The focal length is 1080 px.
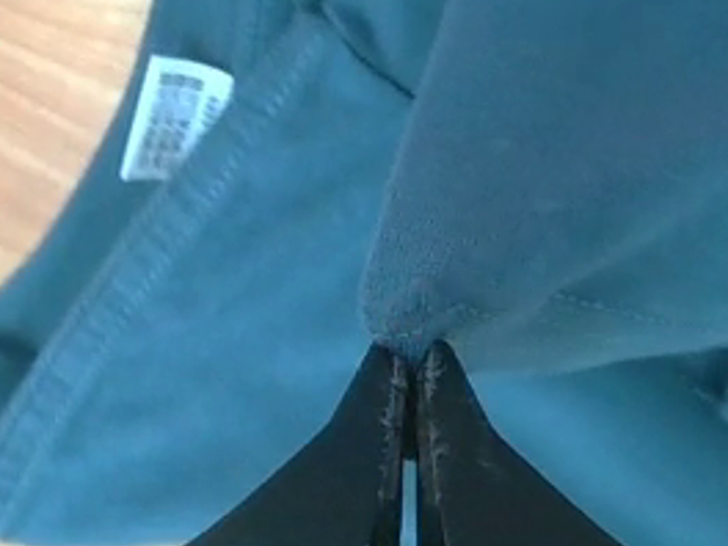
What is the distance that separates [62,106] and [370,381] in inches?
4.93

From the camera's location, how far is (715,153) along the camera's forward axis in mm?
143

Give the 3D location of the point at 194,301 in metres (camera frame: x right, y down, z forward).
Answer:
(-0.033, 0.005, 0.211)

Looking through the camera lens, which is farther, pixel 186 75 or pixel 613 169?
pixel 186 75

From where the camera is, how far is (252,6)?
0.657 feet

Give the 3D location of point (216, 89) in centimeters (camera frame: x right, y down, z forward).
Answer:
(-2.8, -3.5, 20.7)

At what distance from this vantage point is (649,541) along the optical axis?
0.214 meters

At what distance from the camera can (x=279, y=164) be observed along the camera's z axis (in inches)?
7.88

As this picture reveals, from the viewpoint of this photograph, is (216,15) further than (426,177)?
Yes

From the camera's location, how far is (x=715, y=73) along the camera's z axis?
0.490 feet

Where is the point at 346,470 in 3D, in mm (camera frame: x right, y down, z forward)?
(-2, 18, 100)

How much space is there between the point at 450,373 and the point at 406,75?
7.4 cm

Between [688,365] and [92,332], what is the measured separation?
116 mm

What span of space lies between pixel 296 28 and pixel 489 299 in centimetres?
8.1

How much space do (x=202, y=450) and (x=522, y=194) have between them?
111mm

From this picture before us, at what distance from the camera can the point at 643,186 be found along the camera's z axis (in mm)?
140

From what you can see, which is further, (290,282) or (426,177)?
(290,282)

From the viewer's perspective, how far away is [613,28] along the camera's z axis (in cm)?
15.0

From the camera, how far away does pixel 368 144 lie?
0.650ft

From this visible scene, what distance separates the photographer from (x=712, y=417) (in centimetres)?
20.5

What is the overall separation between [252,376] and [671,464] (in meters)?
0.084
